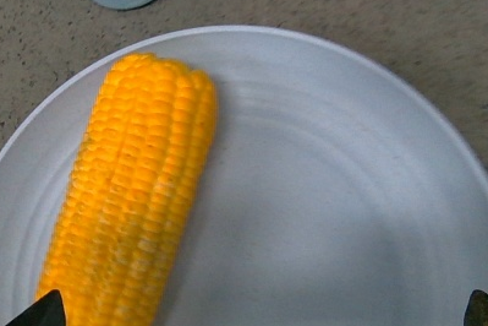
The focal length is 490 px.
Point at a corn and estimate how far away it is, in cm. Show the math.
Location: (131, 238)
Edge pixels: (54, 233), (169, 271)
Span in pixels = √((169 - 54)² + (271 - 233)²) = 121 px
Physical span ≈ 4.5 cm
Depth = focal length · physical span / span in pixels = 490 · 4.5 / 121 = 18.2 cm
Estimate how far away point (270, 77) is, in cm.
20.4
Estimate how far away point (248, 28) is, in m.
0.196
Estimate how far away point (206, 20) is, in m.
0.235
